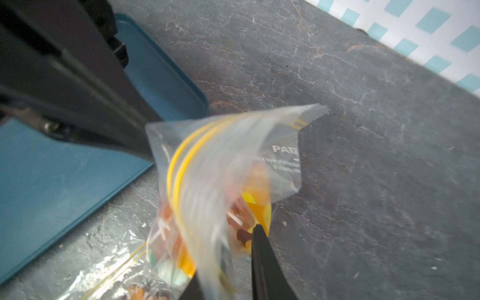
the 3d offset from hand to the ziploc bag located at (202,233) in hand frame Left: 1.5 centimetres / up: 2.4 centimetres / back: 1.4 centimetres
